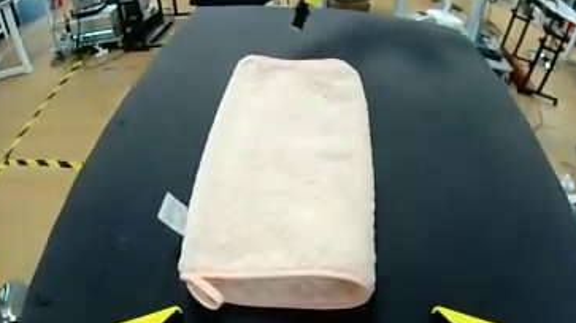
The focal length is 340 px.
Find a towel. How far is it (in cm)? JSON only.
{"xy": [281, 182], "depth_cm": 32.0}
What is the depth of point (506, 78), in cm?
193.1
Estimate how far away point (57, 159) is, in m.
1.332
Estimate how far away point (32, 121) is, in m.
1.498
